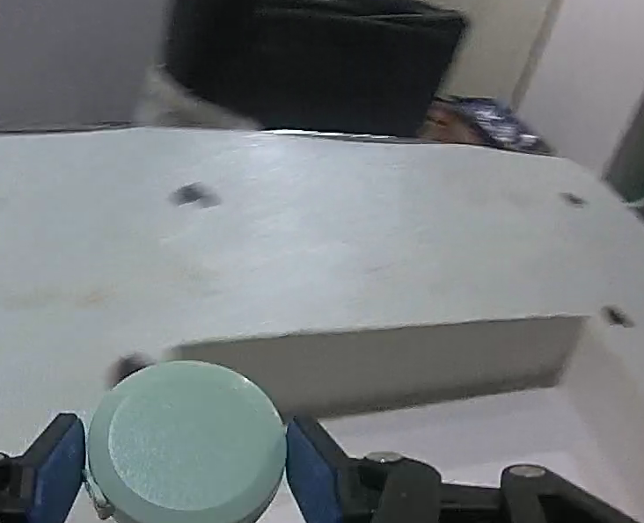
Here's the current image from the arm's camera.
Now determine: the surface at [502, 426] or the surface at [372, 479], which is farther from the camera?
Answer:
the surface at [502, 426]
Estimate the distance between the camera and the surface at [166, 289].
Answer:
~0.363m
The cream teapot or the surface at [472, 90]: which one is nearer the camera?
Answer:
cream teapot not found
